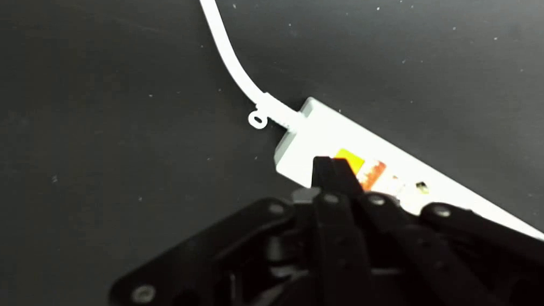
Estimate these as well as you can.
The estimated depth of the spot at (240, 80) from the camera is 271 mm.
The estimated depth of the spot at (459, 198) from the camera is 299 mm.
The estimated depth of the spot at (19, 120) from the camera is 283 mm.
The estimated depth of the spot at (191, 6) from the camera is 257 mm.
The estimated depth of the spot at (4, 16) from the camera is 258 mm.
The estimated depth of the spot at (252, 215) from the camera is 118 mm.
